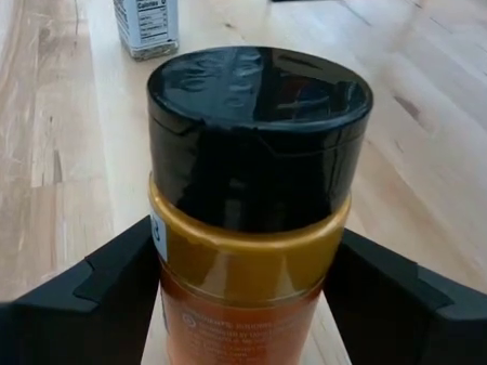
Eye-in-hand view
whats the distance gripper tips -> the dark-lidded orange spice jar
Report lengths in centimeters.
5.7

